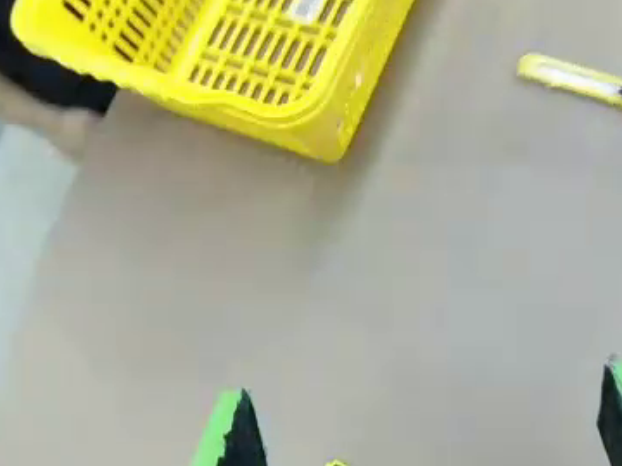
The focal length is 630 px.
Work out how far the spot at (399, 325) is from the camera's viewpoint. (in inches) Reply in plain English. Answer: 19.3 inches.
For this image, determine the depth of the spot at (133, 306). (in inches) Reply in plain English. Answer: About 21.5 inches from the camera.
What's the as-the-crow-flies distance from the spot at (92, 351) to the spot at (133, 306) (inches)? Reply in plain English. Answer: They're about 2.4 inches apart.
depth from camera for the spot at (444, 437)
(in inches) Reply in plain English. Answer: Approximately 18.2 inches.
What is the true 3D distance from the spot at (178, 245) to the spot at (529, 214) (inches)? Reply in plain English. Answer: Around 11.9 inches, point to point.
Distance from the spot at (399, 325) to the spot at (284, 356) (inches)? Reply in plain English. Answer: Roughly 3.9 inches in a straight line.
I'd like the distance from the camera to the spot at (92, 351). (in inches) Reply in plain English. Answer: Looks like 21.6 inches.
